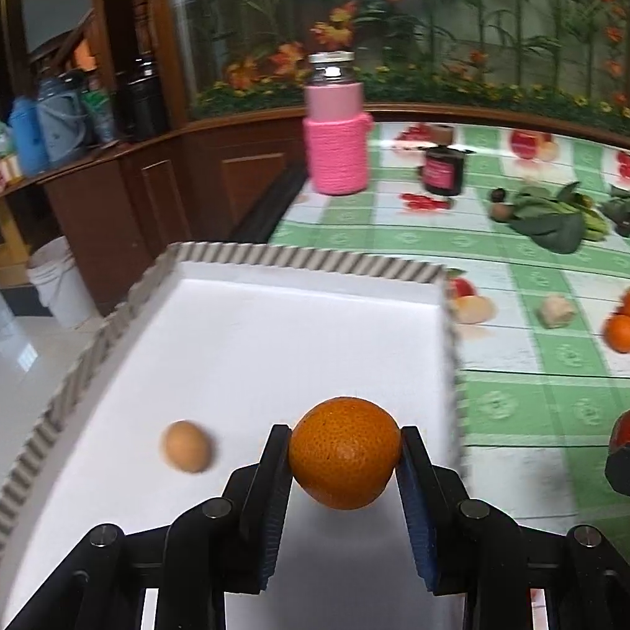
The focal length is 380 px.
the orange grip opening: 3.1cm.
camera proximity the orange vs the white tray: The orange.
